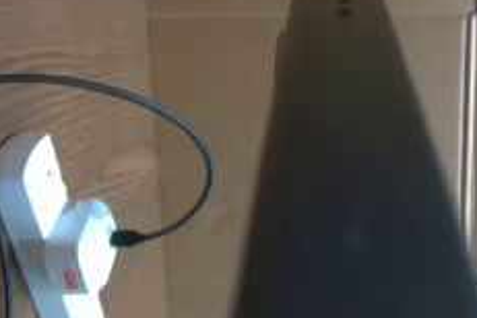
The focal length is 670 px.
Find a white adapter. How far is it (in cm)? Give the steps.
Position in the image: (58, 230)
Edges: (20, 264), (109, 232)
Size in the image = √((109 − 20)² + (264 − 232)²) = 95 px
True size ≈ 6.3 cm
Distance from the camera = focal length × true size / size in the image = 670 × 6.3 / 95 = 44.4 cm
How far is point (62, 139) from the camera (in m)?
0.566
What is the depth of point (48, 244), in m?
0.458
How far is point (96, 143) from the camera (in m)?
0.657
